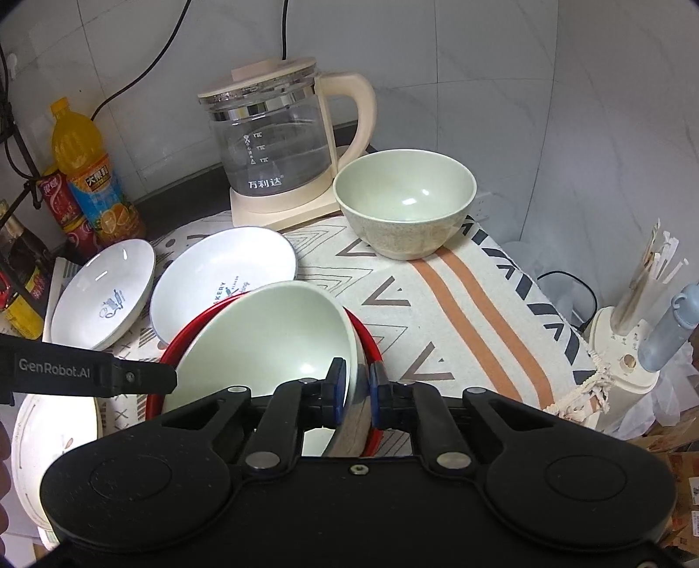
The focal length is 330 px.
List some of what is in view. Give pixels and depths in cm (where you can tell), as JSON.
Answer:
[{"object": "glass kettle", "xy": [280, 140]}, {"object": "pale green bowl", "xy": [267, 341], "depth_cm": 20.0}, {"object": "patterned cloth", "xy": [459, 306], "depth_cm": 29.2}]

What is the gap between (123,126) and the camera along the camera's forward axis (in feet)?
1.169

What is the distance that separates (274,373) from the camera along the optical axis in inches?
7.88

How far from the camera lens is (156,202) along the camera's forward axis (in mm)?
451

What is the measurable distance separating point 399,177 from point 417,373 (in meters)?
0.234

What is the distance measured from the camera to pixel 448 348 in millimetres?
266

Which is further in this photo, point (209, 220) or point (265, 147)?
point (209, 220)

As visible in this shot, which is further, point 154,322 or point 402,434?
point 154,322

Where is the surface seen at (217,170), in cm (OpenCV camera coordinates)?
(-23.2, -19.2, 47.1)

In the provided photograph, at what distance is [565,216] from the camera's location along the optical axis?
779 millimetres

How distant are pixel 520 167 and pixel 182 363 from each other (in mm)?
894

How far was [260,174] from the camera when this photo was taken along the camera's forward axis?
1.116 ft

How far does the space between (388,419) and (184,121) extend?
1.685ft

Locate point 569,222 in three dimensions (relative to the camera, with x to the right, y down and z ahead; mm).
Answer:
(594, -187, 769)

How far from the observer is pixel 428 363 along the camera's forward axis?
0.855ft

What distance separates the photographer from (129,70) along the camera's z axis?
11.86 inches

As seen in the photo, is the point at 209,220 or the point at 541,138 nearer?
the point at 209,220

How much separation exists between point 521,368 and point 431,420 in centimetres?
21.2
